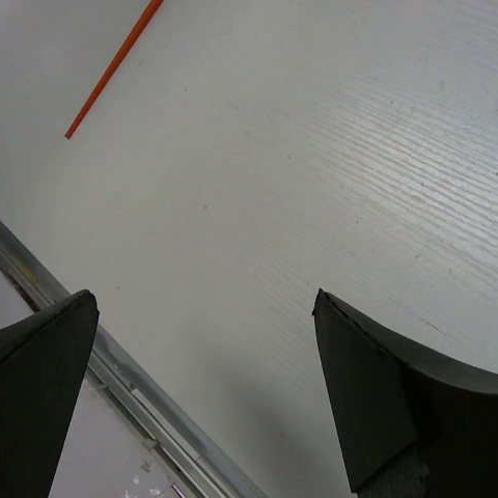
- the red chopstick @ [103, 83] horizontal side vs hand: Left.
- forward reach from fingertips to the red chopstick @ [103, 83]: 0.264 m.
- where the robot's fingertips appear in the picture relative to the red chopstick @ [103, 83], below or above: Below.
